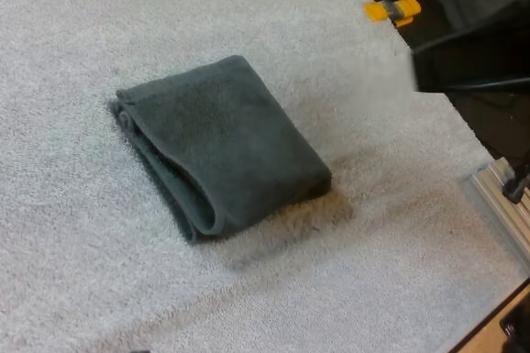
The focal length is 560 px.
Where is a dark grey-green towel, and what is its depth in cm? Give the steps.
Location: (225, 149)
Edge pixels: (180, 74), (266, 216)
Apparent size = √((266 - 180)² + (216 - 74)²) = 166 px
Real size ≈ 13.6 cm
Distance = focal length · real size / apparent size = 560 · 13.6 / 166 = 45.9 cm
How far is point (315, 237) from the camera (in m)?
0.448
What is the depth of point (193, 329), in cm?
35.9
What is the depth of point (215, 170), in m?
0.421
